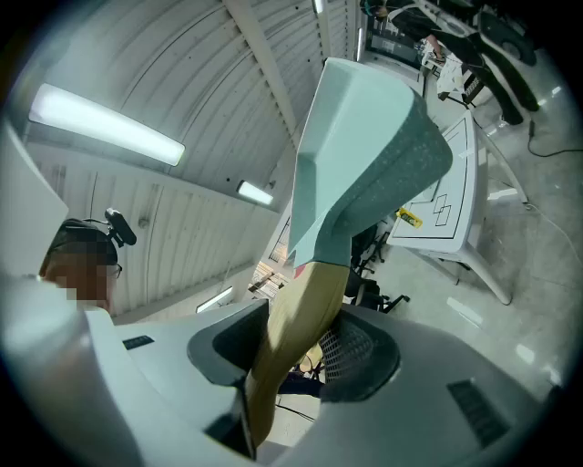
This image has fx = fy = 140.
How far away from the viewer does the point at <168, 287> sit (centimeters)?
About 173 cm.

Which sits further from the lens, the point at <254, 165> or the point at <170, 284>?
The point at <254, 165>.

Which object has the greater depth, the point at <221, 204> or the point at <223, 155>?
The point at <221, 204>.

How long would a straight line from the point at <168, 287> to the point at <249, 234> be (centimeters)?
About 219 cm.

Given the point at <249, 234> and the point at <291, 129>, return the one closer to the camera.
The point at <291, 129>.

